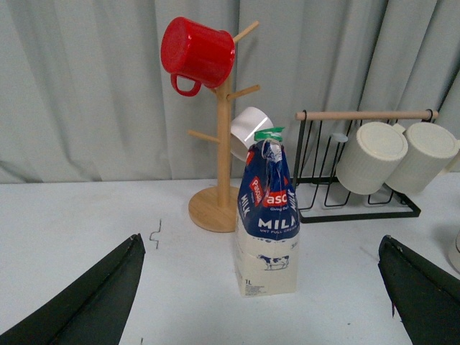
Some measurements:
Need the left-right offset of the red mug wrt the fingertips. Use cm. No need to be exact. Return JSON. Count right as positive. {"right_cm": -5}
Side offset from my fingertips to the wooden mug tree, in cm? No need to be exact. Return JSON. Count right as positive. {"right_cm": -4}
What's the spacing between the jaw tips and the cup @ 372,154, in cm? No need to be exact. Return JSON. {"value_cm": 37}
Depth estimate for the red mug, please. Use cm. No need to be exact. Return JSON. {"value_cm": 33}
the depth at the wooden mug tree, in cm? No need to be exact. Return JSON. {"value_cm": 52}
